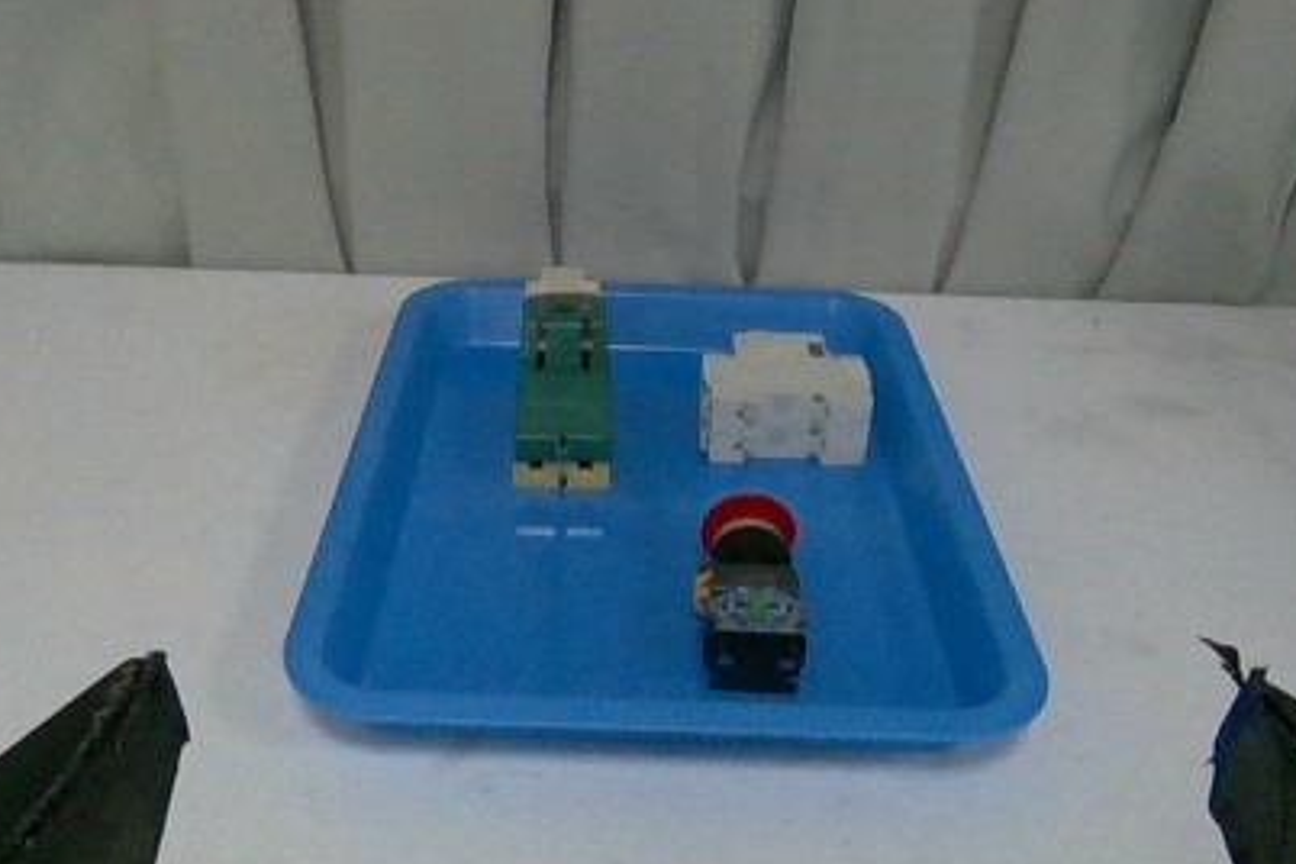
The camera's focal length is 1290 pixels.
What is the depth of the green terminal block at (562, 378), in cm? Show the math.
Physical size ≈ 4.0 cm
Opposite edges: (520, 378), (607, 378)
Apparent size = 607 - 520 = 87 px
Depth = focal length × physical size / apparent size = 1290 × 4.0 / 87 = 59.3 cm
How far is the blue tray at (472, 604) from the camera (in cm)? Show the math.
Physical size ≈ 25.7 cm
Opposite edges: (334, 503), (985, 523)
Apparent size = √((985 - 334)² + (523 - 503)²) = 651 px
Depth = focal length × physical size / apparent size = 1290 × 25.7 / 651 = 50.9 cm
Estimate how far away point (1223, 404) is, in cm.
65.1
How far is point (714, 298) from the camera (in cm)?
68.3
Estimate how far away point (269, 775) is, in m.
0.429
